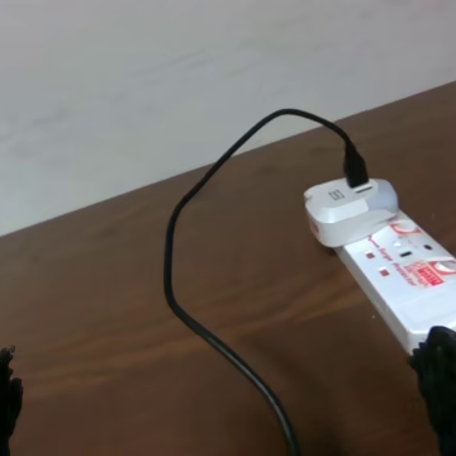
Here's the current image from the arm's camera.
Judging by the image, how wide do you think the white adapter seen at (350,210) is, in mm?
about 69 millimetres
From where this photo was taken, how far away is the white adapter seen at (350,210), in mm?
about 322 millimetres
